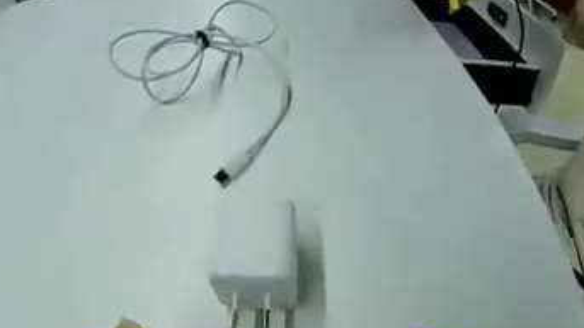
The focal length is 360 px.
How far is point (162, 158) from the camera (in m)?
0.230
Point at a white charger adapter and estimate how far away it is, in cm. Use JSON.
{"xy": [254, 259], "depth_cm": 13.6}
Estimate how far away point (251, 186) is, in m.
0.207
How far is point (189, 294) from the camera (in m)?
0.163
